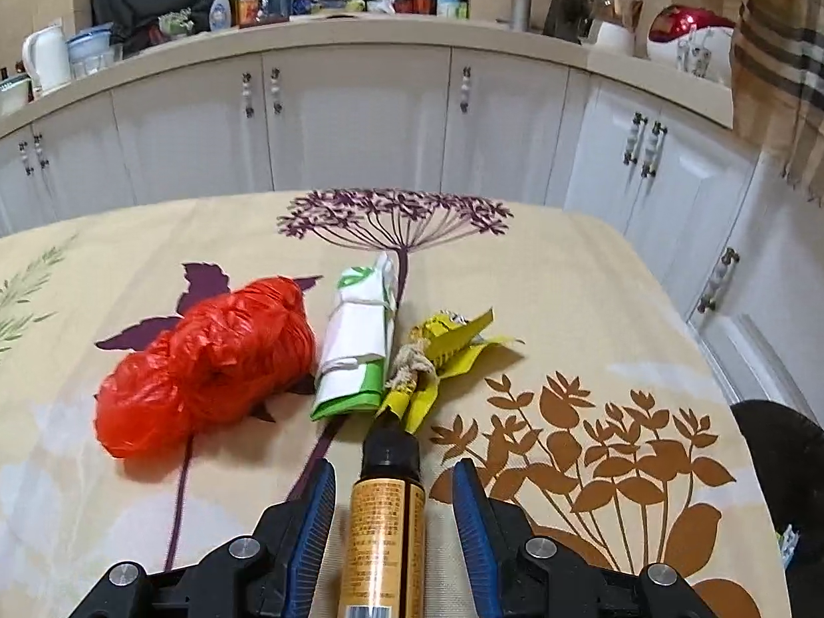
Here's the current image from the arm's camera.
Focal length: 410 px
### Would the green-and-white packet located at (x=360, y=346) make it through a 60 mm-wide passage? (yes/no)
yes

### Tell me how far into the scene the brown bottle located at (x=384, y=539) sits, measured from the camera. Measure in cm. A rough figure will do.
11 cm

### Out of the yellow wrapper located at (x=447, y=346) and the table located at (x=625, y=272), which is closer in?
the yellow wrapper

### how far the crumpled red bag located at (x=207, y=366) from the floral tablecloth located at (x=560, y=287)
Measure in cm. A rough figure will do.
20 cm

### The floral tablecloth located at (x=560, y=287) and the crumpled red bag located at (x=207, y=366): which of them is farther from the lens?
the floral tablecloth

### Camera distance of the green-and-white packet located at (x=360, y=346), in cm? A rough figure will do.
15 cm

